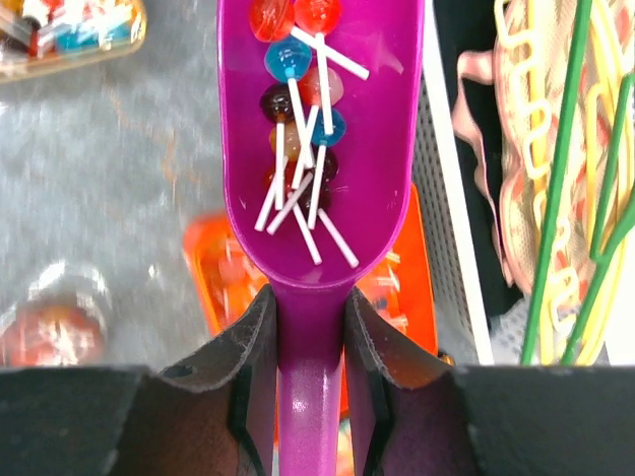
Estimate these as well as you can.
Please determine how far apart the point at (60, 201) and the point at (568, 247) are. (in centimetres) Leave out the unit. 39.1
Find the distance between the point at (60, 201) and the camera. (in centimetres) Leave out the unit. 27.1
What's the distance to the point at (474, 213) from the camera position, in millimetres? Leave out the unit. 321
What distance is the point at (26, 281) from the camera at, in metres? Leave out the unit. 0.271
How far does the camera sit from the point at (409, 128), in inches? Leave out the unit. 4.6
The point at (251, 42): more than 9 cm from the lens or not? Yes.
